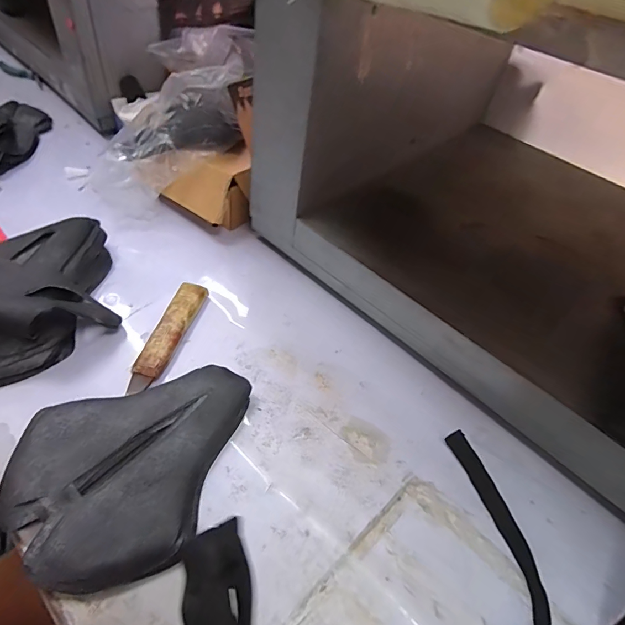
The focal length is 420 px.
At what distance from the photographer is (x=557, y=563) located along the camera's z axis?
0.426 metres

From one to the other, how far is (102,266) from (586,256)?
702mm

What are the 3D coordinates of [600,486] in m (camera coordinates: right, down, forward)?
(0.288, 0.177, 0.438)

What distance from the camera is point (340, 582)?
376mm

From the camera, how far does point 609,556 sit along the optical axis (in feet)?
1.398

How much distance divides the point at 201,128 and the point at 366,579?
0.632 meters

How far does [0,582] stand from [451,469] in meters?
0.636

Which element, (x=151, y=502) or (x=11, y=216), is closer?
(x=151, y=502)

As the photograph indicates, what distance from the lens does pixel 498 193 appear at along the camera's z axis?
28.30 inches

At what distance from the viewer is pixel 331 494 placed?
43.0 centimetres

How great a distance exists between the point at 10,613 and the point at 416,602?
574mm

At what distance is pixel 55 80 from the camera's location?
2.851 feet

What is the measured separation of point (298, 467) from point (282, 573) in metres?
0.103

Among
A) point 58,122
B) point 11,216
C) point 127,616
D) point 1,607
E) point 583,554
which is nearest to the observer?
point 127,616

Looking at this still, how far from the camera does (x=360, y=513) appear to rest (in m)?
0.422

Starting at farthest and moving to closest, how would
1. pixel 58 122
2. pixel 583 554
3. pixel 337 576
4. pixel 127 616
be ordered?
1. pixel 58 122
2. pixel 583 554
3. pixel 337 576
4. pixel 127 616

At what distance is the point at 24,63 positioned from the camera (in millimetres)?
975

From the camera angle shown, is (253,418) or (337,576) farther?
(253,418)

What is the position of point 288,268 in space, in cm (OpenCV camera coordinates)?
(-4.1, -6.7, 67.3)

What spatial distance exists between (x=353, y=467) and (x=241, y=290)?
30.0 cm

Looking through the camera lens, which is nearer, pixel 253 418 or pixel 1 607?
pixel 253 418

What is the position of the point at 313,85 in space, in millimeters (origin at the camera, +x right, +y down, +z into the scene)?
(-2, -241, 471)

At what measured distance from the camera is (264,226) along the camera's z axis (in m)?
0.661
